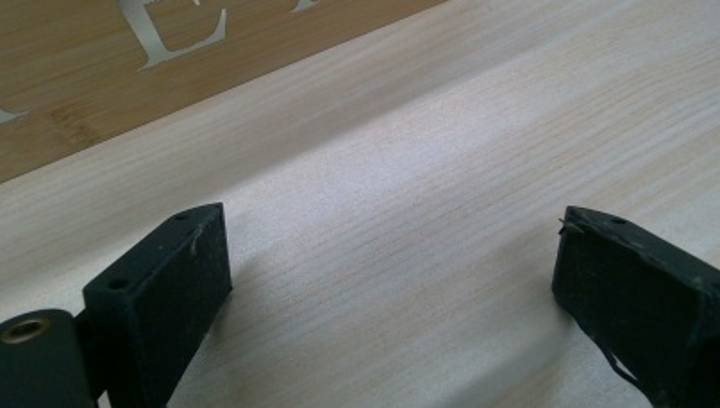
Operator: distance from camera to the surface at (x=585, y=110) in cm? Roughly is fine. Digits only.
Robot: 13
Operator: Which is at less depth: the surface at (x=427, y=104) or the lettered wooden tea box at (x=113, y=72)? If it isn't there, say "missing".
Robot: lettered wooden tea box at (x=113, y=72)
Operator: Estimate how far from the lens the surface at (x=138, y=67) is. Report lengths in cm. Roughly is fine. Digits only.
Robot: 11
